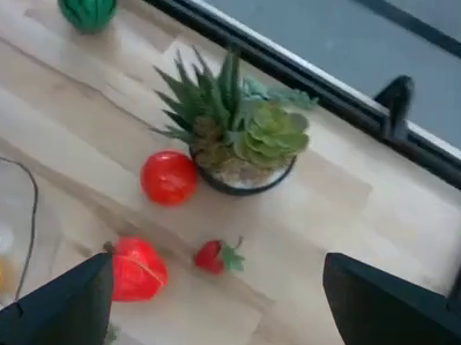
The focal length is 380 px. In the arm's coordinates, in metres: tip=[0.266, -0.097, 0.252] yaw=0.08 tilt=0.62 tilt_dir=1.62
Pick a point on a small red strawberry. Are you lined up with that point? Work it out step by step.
Small red strawberry: at (216, 257)
Where the gripper would land if it went straight down: (198, 295)
Error right in the image ≈ 0.016 m
Error up in the image ≈ 0.034 m
Image right, in the arm's axes = (cos(yaw), sin(yaw)) = (cos(0.08), sin(0.08)) = (0.997, 0.080)
Image up, in the arm's axes = (-sin(yaw), cos(yaw)) = (-0.080, 0.997)
Move = error right · image right + error up · image up = 0.016 · (0.997, 0.080) + 0.034 · (-0.080, 0.997) = (0.013, 0.035) m
Goal = tip + move = (0.266, -0.097) + (0.013, 0.035) = (0.279, -0.062) m
Length of the move = √(0.013² + 0.035²) = 0.037 m
Lined up (within 0.02 m)? 0.037 ≥ 0.02, so no
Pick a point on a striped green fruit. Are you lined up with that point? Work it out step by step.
Striped green fruit: at (91, 22)
Where the gripper would land if it went straight down: (198, 295)
Error right in the image ≈ -0.117 m
Error up in the image ≈ 0.280 m
Image right, in the arm's axes = (cos(yaw), sin(yaw)) = (cos(0.08), sin(0.08)) = (0.997, 0.080)
Image up, in the arm's axes = (-sin(yaw), cos(yaw)) = (-0.080, 0.997)
Move = error right · image right + error up · image up = -0.117 · (0.997, 0.080) + 0.280 · (-0.080, 0.997) = (-0.139, 0.270) m
Goal = tip + move = (0.266, -0.097) + (-0.139, 0.270) = (0.127, 0.173) m
Length of the move = √((-0.139)² + 0.270²) = 0.304 m
Lined up (within 0.02 m)? 0.304 ≥ 0.02, so no
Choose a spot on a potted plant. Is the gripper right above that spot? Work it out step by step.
Potted plant: at (245, 136)
Where the gripper would land if it went straight down: (198, 295)
Error right in the image ≈ 0.038 m
Error up in the image ≈ 0.133 m
Image right, in the arm's axes = (cos(yaw), sin(yaw)) = (cos(0.08), sin(0.08)) = (0.997, 0.080)
Image up, in the arm's axes = (-sin(yaw), cos(yaw)) = (-0.080, 0.997)
Move = error right · image right + error up · image up = 0.038 · (0.997, 0.080) + 0.133 · (-0.080, 0.997) = (0.027, 0.136) m
Goal = tip + move = (0.266, -0.097) + (0.027, 0.136) = (0.293, 0.039) m
Length of the move = √(0.027² + 0.136²) = 0.139 m
Lined up (within 0.02 m)? 0.139 ≥ 0.02, so no
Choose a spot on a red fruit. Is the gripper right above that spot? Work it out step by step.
Red fruit: at (168, 171)
Where the gripper would land if it went straight down: (198, 295)
Error right in the image ≈ -0.031 m
Error up in the image ≈ 0.112 m
Image right, in the arm's axes = (cos(yaw), sin(yaw)) = (cos(0.08), sin(0.08)) = (0.997, 0.080)
Image up, in the arm's axes = (-sin(yaw), cos(yaw)) = (-0.080, 0.997)
Move = error right · image right + error up · image up = -0.031 · (0.997, 0.080) + 0.112 · (-0.080, 0.997) = (-0.040, 0.109) m
Goal = tip + move = (0.266, -0.097) + (-0.040, 0.109) = (0.226, 0.012) m
Length of the move = √((-0.040)² + 0.109²) = 0.116 m
Lined up (within 0.02 m)? 0.116 ≥ 0.02, so no
